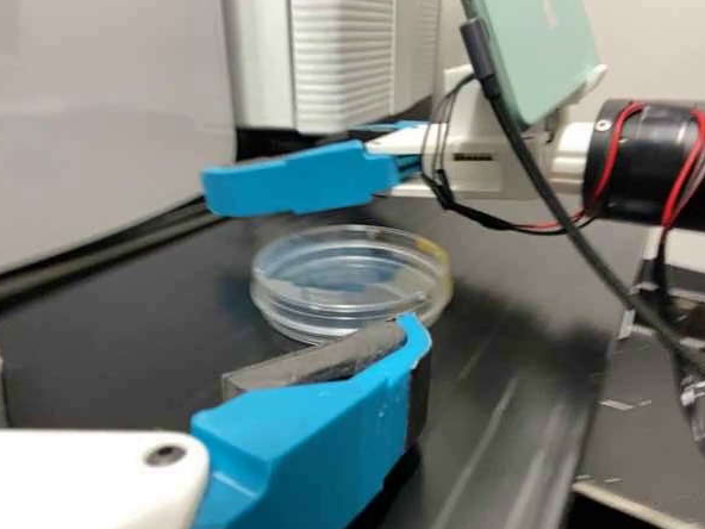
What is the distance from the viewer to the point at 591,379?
0.20 meters

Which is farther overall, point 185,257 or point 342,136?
point 342,136

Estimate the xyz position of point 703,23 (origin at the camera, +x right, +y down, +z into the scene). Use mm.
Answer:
(361, -248, 555)

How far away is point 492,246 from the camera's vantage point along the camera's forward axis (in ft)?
1.04

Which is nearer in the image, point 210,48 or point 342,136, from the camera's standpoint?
point 210,48

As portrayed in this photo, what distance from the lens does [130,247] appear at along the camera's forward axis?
34.1 cm

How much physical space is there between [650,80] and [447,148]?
1.489ft

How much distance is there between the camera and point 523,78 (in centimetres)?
18.8

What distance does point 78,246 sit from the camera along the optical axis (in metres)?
0.31

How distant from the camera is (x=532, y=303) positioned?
25.1 cm

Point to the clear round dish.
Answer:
(349, 290)

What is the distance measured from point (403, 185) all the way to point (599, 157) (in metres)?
0.10

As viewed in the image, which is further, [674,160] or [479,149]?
[479,149]

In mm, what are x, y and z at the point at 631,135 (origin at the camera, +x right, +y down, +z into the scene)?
(113, -52, 219)

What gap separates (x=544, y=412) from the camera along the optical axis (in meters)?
0.18

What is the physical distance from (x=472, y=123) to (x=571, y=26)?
0.193ft

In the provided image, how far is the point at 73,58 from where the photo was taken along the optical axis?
28.5cm

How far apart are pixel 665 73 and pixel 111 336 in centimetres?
61.7
